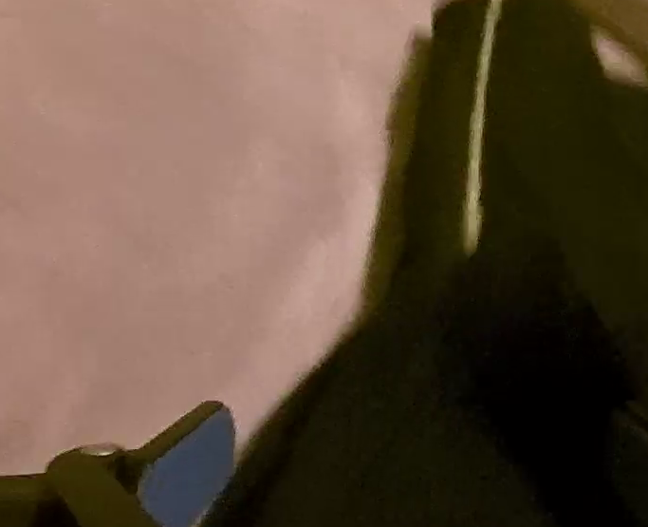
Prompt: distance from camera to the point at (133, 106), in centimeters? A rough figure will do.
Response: It's about 29 centimeters away.

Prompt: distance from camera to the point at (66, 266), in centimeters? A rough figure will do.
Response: It's about 23 centimeters away.

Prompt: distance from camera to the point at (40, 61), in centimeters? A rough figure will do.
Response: It's about 28 centimeters away.

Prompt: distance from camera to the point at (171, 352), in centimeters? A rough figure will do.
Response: It's about 23 centimeters away.

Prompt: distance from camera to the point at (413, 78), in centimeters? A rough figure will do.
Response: It's about 36 centimeters away.

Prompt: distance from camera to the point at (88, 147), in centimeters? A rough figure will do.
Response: It's about 26 centimeters away.

